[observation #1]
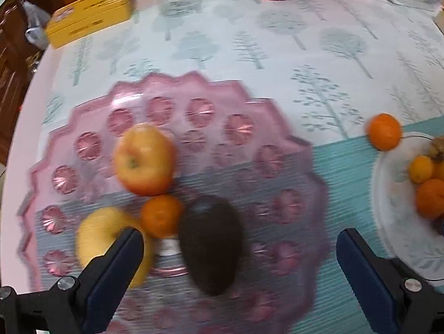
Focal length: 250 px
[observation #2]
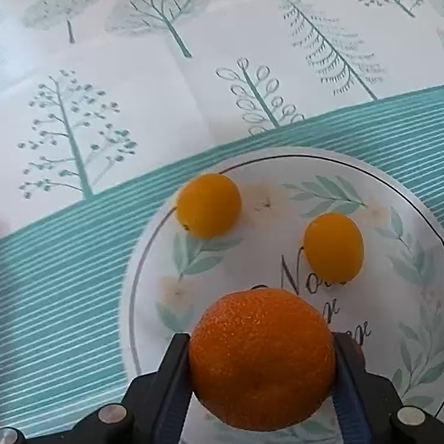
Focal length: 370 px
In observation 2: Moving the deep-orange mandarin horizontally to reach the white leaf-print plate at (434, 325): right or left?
right
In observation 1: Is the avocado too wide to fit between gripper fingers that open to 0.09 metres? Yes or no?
No.
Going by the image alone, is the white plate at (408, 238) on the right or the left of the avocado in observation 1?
right
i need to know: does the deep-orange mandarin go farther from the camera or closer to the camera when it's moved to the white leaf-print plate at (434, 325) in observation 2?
farther
